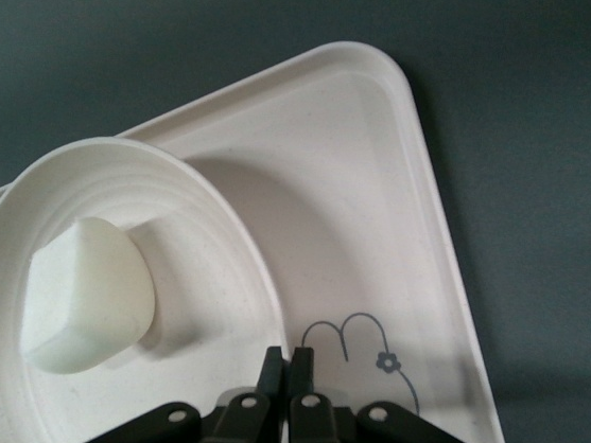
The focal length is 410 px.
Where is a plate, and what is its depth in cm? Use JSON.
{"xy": [178, 164], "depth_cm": 15.4}
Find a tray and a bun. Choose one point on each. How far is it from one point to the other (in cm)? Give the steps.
Tray: pixel (361, 179), depth ≈ 18.3 cm
Bun: pixel (88, 294), depth ≈ 15.3 cm
Difference across the image ≈ 11.6 cm
Depth difference = 18.3 − 15.3 = 3.0 cm
Straight-line distance = √(difference across the image² + depth difference²) = √(11.6² + 3.0²) = 12.0 cm
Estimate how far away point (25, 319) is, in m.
0.153
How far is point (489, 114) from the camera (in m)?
0.169
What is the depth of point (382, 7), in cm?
18.7
